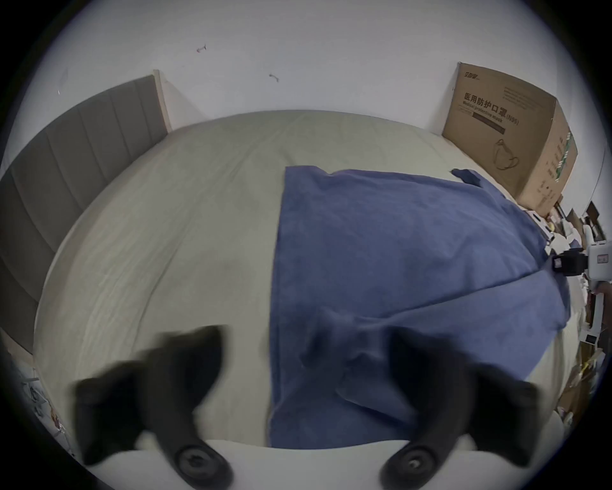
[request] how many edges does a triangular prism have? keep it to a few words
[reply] Nine edges
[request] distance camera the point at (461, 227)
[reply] approximately 20.8 cm
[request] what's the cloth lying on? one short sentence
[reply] It's lying on what looks like a bed with a pale beige-green cover.
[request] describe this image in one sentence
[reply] A fisheye view from a robot camera shows a blue cloth partly folded on a pale surface, with blurry dark gripper parts in the foreground and a cardboard box at the back right.
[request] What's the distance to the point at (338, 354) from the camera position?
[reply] approximately 11.2 cm
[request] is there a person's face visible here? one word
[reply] No
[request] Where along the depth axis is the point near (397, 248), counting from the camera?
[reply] approximately 18.2 cm
